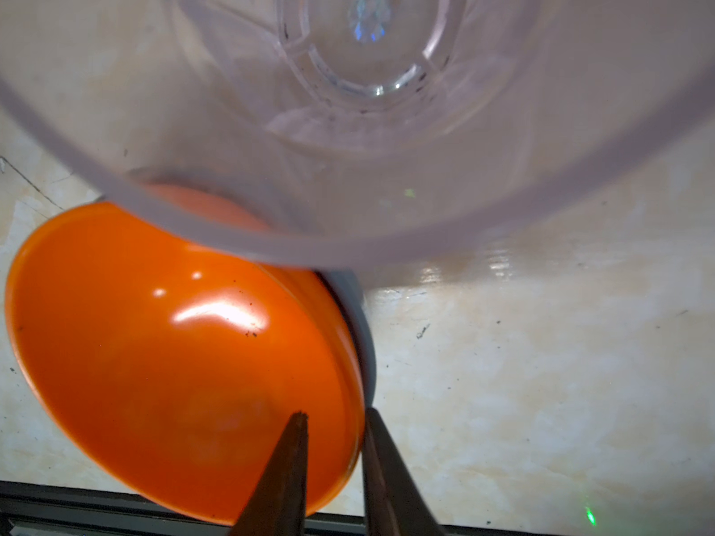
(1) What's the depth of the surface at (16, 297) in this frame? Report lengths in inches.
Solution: 3.1 inches
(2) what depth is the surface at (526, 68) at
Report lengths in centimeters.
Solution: 9.6 centimeters
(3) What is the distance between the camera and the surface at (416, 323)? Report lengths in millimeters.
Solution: 139 millimeters
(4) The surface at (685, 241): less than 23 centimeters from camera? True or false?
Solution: True
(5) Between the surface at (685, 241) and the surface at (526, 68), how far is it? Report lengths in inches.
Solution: 3.1 inches
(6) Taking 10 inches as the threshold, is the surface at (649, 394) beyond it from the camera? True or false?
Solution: False
